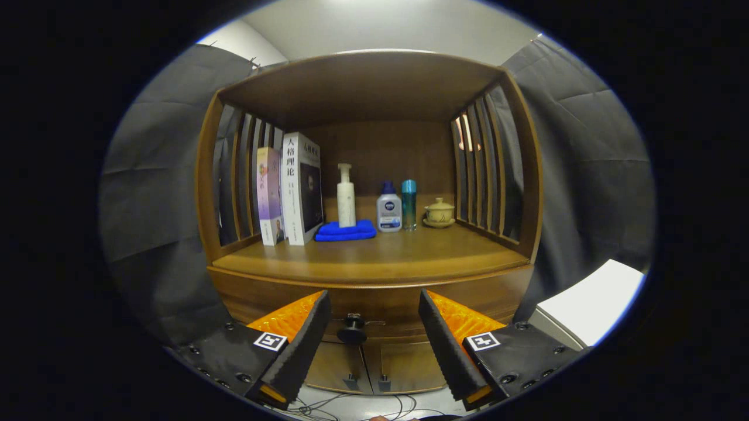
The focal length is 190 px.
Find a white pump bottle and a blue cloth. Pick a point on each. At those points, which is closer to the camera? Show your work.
White pump bottle: at (347, 209), depth ~ 45.0 cm
Blue cloth: at (331, 233), depth ~ 40.1 cm
Comparison: 40.1 < 45.0
Answer: blue cloth
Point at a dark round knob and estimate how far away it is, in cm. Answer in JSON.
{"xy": [352, 335], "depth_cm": 19.1}
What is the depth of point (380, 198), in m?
0.446
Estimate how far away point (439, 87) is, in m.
0.293
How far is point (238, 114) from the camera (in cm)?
28.0
